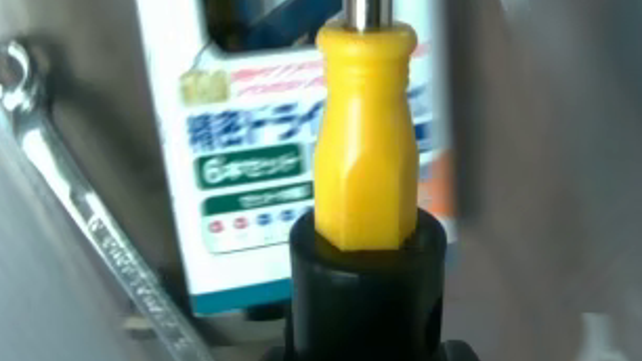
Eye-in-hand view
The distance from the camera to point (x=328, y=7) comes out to 17.5 cm.
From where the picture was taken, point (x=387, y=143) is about 7.6 cm away.
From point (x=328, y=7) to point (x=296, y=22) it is 0.9 cm.
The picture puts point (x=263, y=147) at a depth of 18.0 cm.
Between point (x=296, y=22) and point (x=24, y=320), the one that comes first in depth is point (x=296, y=22).
